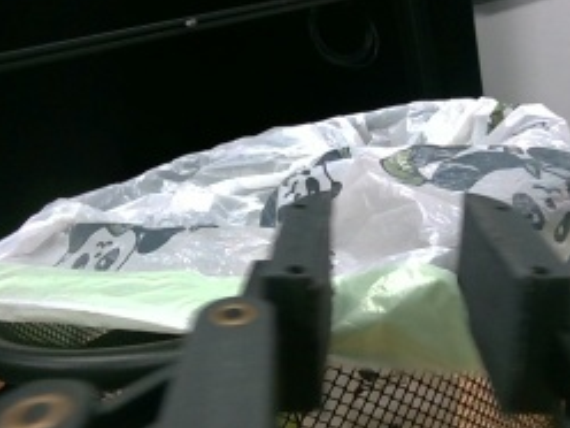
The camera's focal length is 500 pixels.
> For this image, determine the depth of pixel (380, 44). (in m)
approximately 1.613 m
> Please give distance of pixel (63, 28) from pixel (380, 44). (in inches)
approximately 36.3 in
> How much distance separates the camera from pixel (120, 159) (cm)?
approximately 134.2 cm
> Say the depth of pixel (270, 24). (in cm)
approximately 144.6 cm
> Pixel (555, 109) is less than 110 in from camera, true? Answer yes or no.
yes
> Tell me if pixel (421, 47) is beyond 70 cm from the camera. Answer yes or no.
yes
